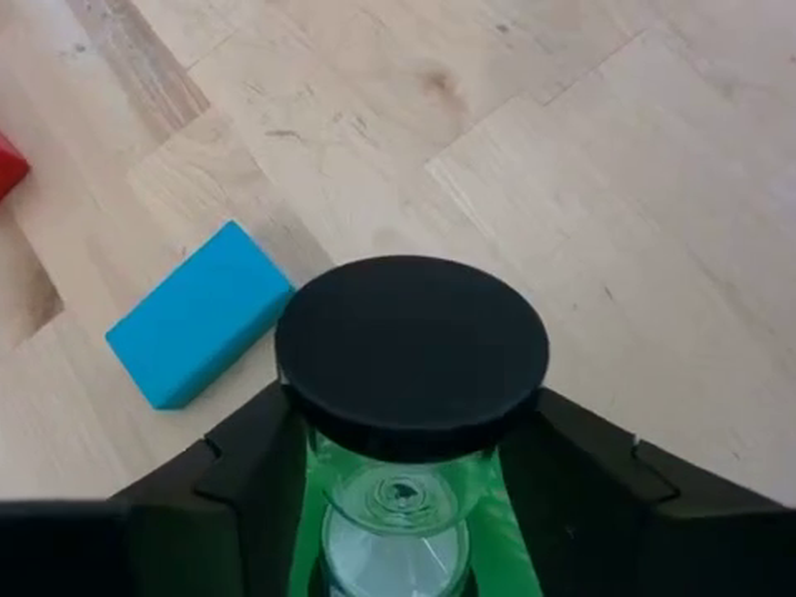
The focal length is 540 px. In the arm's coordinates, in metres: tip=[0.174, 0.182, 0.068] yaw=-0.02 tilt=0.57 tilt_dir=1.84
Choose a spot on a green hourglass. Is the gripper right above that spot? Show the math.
Green hourglass: pixel (407, 496)
Spot straight below the gripper: (398, 391)
Offset right in the picture ≈ 0.003 m
Offset up in the picture ≈ -0.017 m
Picture right, in the arm's axes = (cos(yaw), sin(yaw)) = (cos(-0.02), sin(-0.02)) = (1.000, -0.020)
Picture up, in the arm's axes = (-sin(yaw), cos(yaw)) = (0.020, 1.000)
Move = offset right × picture right + offset up × picture up = 0.003 × (1.000, -0.020) + (-0.017) × (0.020, 1.000) = (0.003, -0.017) m
Target = tip + move = (0.174, 0.182) + (0.003, -0.017) = (0.177, 0.165) m
Length of the move = √(0.003² + (-0.017)²) = 0.017 m
Lined up (within 0.02 m)? 0.017 < 0.02, so yes
